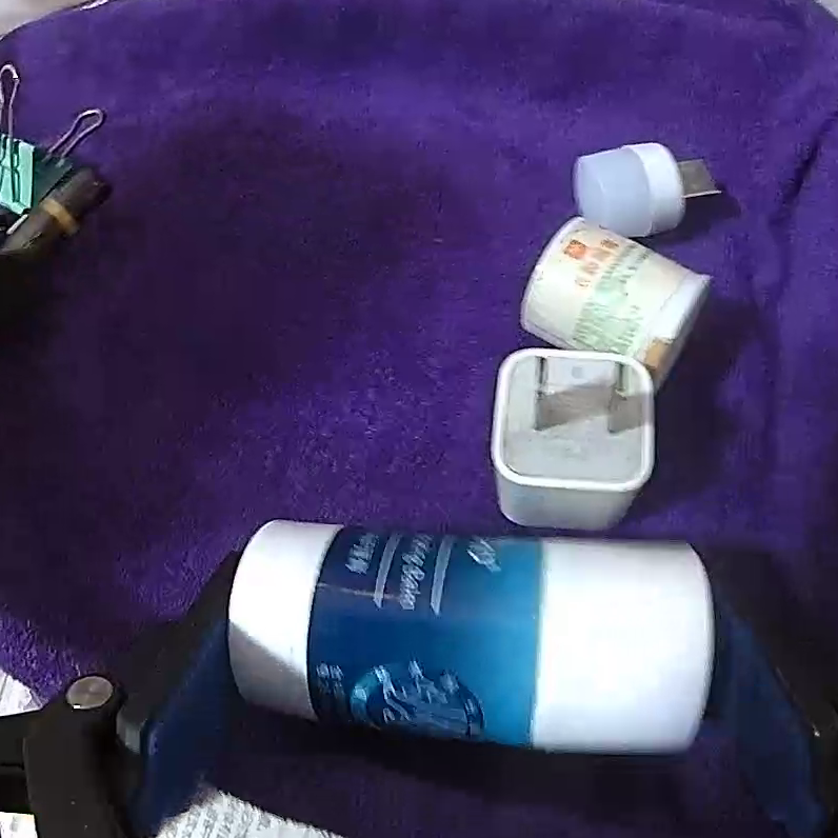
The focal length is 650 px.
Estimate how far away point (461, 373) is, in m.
0.147
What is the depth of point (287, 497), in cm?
13.7
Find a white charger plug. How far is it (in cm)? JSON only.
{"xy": [575, 414], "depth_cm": 11.1}
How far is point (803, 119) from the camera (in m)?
0.142
